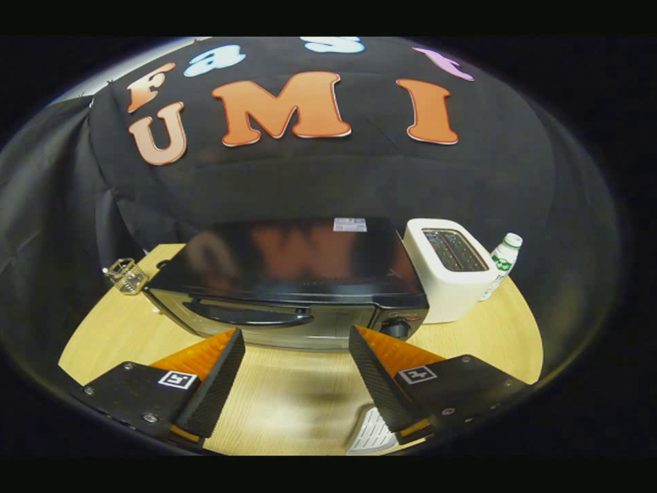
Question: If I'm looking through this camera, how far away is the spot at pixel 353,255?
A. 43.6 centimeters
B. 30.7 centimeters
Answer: B. 30.7 centimeters

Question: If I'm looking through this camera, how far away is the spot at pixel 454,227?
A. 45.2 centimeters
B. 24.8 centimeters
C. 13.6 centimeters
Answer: A. 45.2 centimeters

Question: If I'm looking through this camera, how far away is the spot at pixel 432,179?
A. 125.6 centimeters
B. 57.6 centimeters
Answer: B. 57.6 centimeters

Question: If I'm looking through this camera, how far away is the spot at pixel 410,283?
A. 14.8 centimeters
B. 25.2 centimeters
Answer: B. 25.2 centimeters

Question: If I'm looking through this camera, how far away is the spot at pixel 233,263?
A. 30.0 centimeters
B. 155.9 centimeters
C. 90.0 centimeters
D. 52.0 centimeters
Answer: A. 30.0 centimeters

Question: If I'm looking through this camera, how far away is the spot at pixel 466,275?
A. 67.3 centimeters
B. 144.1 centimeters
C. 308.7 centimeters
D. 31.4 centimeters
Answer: D. 31.4 centimeters

